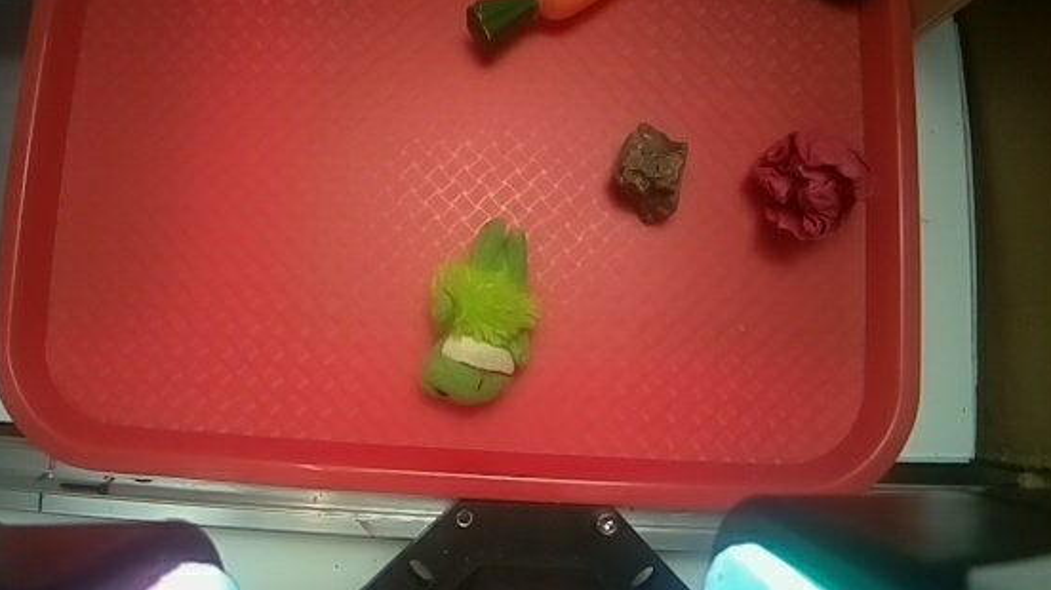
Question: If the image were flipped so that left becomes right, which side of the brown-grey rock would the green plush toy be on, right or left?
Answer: right

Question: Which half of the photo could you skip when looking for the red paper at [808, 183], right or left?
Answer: left

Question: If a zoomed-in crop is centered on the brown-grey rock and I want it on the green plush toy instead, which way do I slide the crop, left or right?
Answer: left

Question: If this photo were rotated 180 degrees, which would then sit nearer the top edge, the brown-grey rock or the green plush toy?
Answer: the green plush toy

